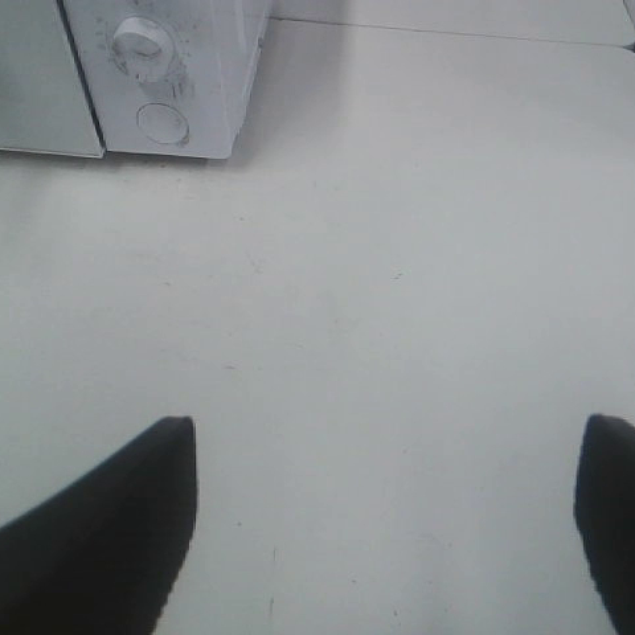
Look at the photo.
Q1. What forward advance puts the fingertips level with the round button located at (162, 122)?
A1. around 0.399 m

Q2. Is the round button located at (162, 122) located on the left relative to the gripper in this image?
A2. yes

